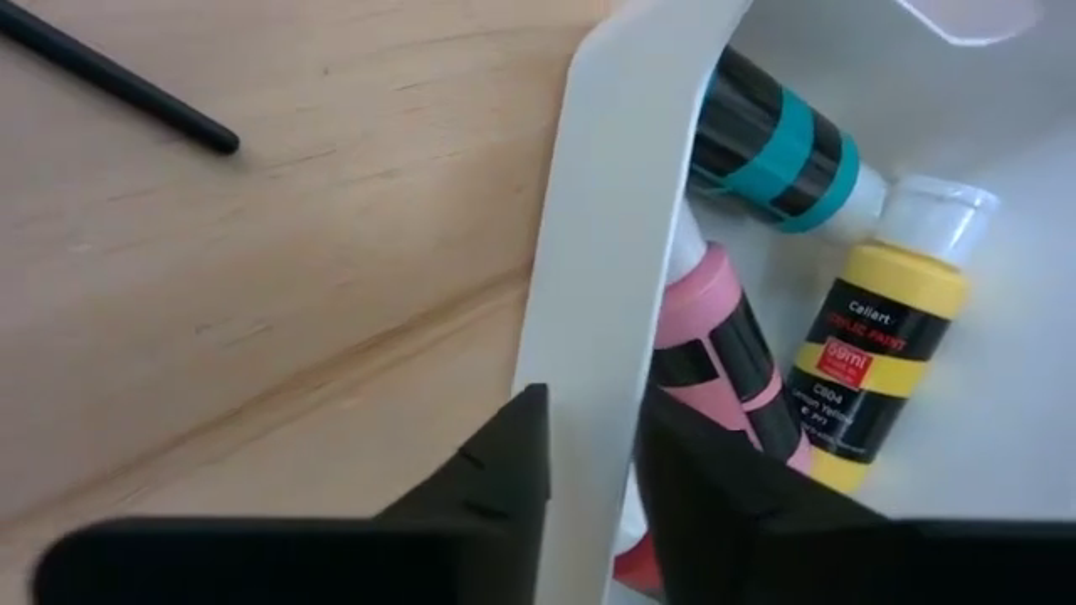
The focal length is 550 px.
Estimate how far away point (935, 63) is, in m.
0.141
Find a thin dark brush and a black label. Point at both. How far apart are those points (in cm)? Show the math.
Thin dark brush: pixel (115, 76), depth ≈ 9.8 cm
Black label: pixel (871, 343), depth ≈ 16.0 cm
Offset across the image ≈ 18.3 cm
Depth offset = 16.0 − 9.8 = 6.2 cm
Total distance = √(offset across the image² + depth offset²) = √(18.3² + 6.2²) = 19.3 cm
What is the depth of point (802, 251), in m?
0.171
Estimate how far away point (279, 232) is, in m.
0.116
